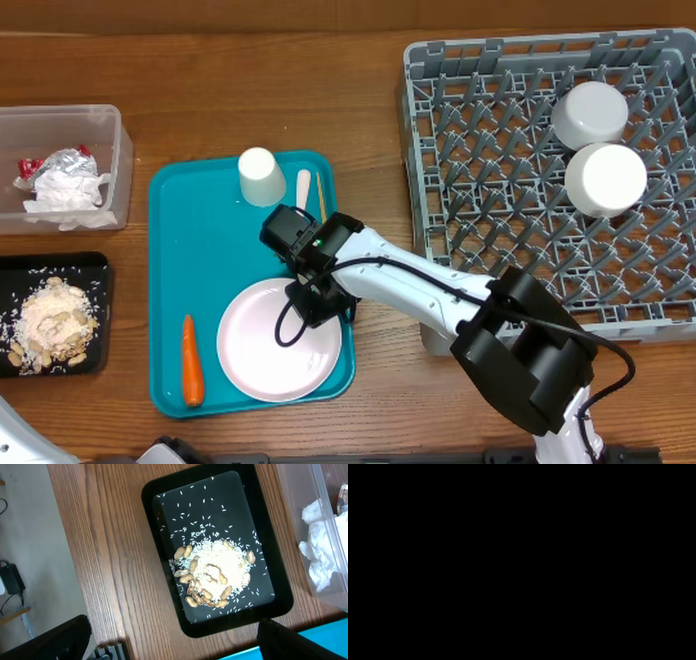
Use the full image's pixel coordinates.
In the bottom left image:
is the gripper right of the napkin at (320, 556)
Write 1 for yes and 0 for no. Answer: 0
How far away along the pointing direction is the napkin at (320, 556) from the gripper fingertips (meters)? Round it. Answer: About 0.18 meters, forward only.
